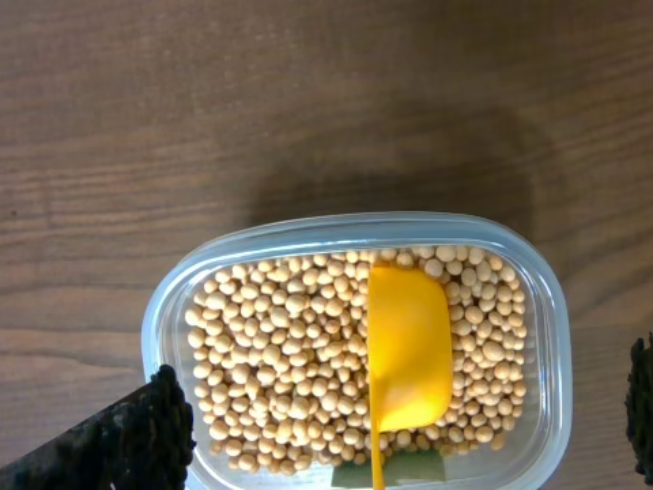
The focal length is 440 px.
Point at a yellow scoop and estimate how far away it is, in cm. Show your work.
Pixel: (408, 317)
Opposite edges: (370, 378), (450, 375)
Size in pixels = sqrt((450 - 370)^2 + (378 - 375)^2) = 80 px
Actual size ≈ 3.1 cm
Depth = focal length * actual size / size in pixels = 440 * 3.1 / 80 = 17.1 cm
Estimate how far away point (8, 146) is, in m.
0.23
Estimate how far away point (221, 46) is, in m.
0.22
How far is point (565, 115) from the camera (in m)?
0.22
